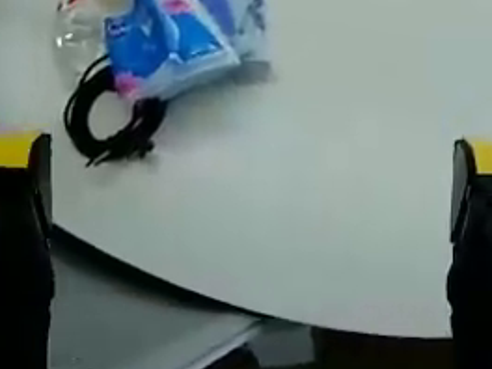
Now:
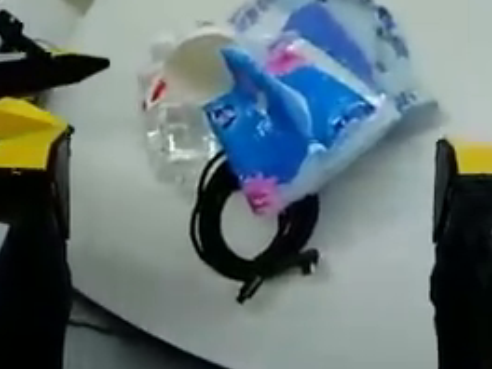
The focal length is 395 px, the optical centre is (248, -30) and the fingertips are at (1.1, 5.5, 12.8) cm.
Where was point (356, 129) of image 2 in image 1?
[207, 61]
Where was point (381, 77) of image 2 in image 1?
[238, 37]
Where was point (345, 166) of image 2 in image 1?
[192, 85]
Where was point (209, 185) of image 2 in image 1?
[90, 80]
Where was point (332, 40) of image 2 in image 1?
[215, 2]
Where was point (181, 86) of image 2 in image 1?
out of view
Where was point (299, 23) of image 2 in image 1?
out of view
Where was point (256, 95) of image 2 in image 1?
[146, 20]
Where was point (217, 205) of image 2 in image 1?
[91, 97]
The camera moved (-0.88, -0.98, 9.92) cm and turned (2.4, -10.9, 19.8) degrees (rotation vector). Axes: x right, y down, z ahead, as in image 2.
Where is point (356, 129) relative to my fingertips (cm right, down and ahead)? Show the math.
Same point in image 1: (207, 61)
Lens distortion: too large to triangulate
Estimated depth ≈ 20.6 cm
Right of the camera ≈ 6.2 cm
Down from the camera ≈ 9.1 cm
From the fingertips = (right, down, depth) − fingertips = (6.2, 9.1, 20.6) − (1.1, 5.5, 12.8) = (5.1, 3.6, 7.8) cm
Between the fingers? no
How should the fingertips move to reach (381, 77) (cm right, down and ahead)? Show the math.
Same point in image 1: (238, 37)
Lens distortion: too large to triangulate
Estimated depth ≈ 25.9 cm
Right of the camera ≈ 9.3 cm
Down from the camera ≈ 7.5 cm
From the fingertips = (right, down, depth) − fingertips = (9.3, 7.5, 25.9) − (1.1, 5.5, 12.8) = (8.2, 2.0, 13.1) cm
Between the fingers? no
